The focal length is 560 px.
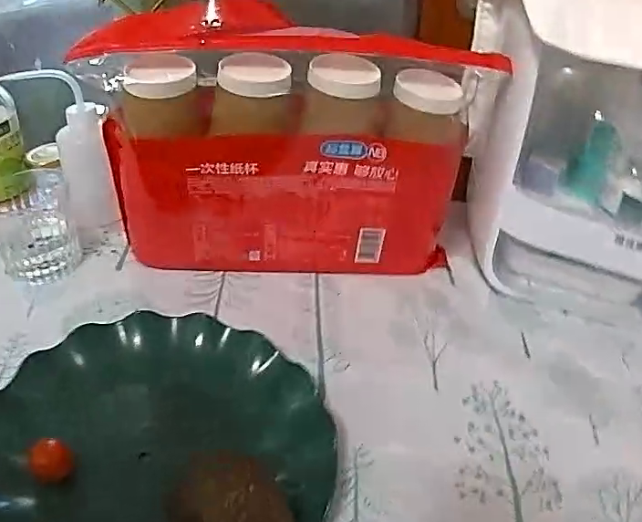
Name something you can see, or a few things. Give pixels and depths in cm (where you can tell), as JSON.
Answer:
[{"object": "green plate", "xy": [108, 375], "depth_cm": 37.6}, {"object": "white dispenser", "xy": [628, 165], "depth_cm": 43.3}, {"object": "glass", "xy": [40, 238]}, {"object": "small tomato", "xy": [51, 459], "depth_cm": 29.7}, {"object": "round table", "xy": [610, 421], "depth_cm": 40.9}, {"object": "avocado", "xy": [233, 507], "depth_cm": 25.8}]

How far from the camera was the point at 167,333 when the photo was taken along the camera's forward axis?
0.400m

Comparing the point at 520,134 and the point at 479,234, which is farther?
the point at 479,234

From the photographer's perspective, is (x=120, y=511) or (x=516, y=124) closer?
(x=120, y=511)

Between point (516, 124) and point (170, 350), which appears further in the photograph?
point (516, 124)

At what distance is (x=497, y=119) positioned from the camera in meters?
0.460

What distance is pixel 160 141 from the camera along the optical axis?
39.9 cm

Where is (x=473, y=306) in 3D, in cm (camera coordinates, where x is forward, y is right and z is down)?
(50.0, 14.1, 3.5)

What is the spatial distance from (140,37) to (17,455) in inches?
12.28

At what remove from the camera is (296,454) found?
1.095 ft

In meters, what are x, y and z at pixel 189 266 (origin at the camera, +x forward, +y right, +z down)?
(0.496, -0.118, 0.004)

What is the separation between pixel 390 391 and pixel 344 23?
0.402 m

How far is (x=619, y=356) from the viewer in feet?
1.556

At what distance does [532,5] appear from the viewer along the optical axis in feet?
1.200

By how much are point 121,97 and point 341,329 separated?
0.251 meters

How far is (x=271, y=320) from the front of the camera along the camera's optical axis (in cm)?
45.5

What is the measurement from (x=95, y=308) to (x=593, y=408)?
0.431 m

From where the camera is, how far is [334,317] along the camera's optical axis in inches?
18.37
